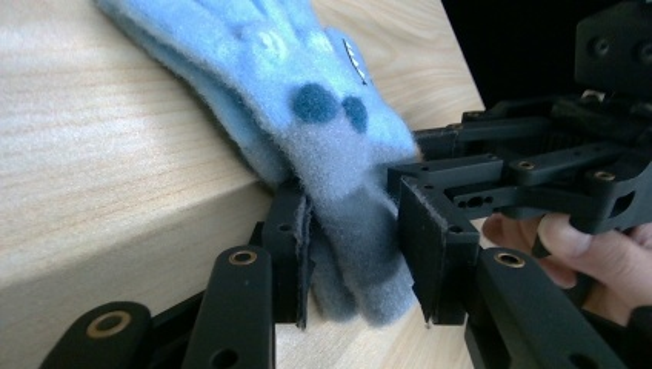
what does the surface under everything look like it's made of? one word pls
Wood
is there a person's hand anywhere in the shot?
Yes, at the right edge
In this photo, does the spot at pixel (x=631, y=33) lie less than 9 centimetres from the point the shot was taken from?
No
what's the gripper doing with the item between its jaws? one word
Grasping
